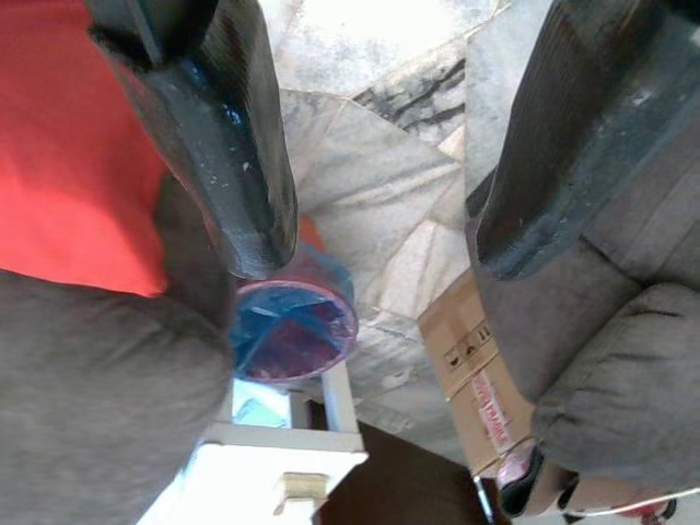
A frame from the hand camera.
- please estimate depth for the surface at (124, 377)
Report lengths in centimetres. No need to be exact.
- 32 centimetres
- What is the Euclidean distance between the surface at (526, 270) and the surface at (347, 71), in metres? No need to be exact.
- 0.71 metres
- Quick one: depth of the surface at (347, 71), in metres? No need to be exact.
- 0.72 metres
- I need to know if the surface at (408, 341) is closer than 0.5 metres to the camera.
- No
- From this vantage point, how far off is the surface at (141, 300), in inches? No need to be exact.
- 13 inches
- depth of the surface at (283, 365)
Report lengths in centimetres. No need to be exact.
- 84 centimetres
